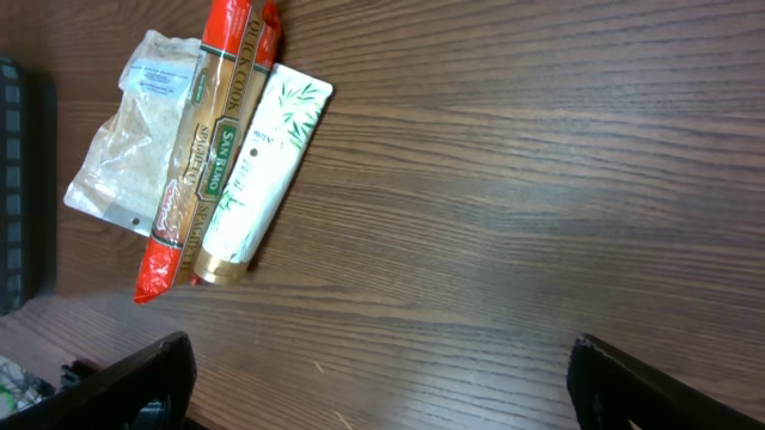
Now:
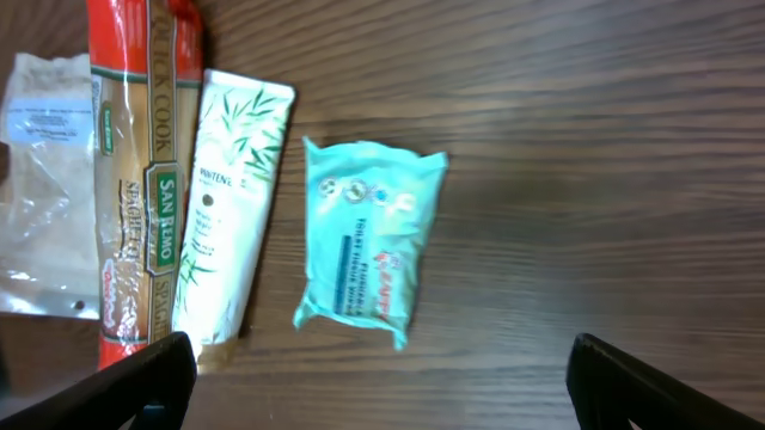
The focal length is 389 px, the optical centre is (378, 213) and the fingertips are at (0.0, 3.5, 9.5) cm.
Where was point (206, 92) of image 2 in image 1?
[271, 78]
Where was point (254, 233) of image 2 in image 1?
[280, 185]
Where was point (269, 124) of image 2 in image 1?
[310, 107]
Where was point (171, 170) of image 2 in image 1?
[234, 125]
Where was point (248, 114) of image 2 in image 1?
[297, 97]
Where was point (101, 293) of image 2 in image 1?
[159, 205]
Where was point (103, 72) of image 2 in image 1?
[208, 49]
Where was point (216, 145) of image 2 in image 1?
[269, 115]
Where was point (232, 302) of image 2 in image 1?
[251, 234]
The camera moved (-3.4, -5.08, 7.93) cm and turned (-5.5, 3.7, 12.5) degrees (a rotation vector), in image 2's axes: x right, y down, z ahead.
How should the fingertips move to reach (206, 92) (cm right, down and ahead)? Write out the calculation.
In image 1: (271, 78)
Lens distortion: small
Without the rotation = (271, 78) rotated by (5.5, -3.7, -12.5) degrees = (206, 62)
Disparity in y = 62 - 92 = -30 px
Pixels from centre = 62 - 213 = -151 px
Depth = (focal length × move down - pixels from centre × move ahead) / disparity = (389 × (-5.08) - (-151) × 7.93) / (-30) = (-1976.12 - (-1197.43)) / (-30) = -778.69 / (-30) = 26.0 cm
Right of the camera = (x - centre x) × depth / focal length = (206 - 378) × 26.0 / 389 = -11.5 cm
Down from the camera = (y - centre y) × depth / focal length = (92 - 213) × 26.0 / 389 = -8.1 cm
Offset = (right, down, depth) - fingertips = (-11.5, -8.1, 26.0) - (0.0, 3.5, 9.5) = (-11.5, -11.6, 16.5) cm
Between the fingers? no
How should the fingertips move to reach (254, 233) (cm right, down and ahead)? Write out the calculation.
In image 1: (280, 185)
Lens distortion: small
Without the rotation = (280, 185) rotated by (5.5, -3.7, -12.5) degrees = (244, 172)
Disparity in y = 172 - 233 = -61 px
Pixels from centre = 172 - 213 = -41 px
Depth = (focal length × move down - pixels from centre × move ahead) / disparity = (389 × (-5.08) - (-41) × 7.93) / (-61) = (-1976.12 - (-325.13)) / (-61) = -1650.99 / (-61) = 27.1 cm
Right of the camera = (x - centre x) × depth / focal length = (254 - 378) × 27.1 / 389 = -8.6 cm
Down from the camera = (y - centre y) × depth / focal length = (233 - 213) × 27.1 / 389 = 1.4 cm
Offset = (right, down, depth) - fingertips = (-8.6, 1.4, 27.1) - (0.0, 3.5, 9.5) = (-8.6, -2.1, 17.6) cm
Between the fingers? no
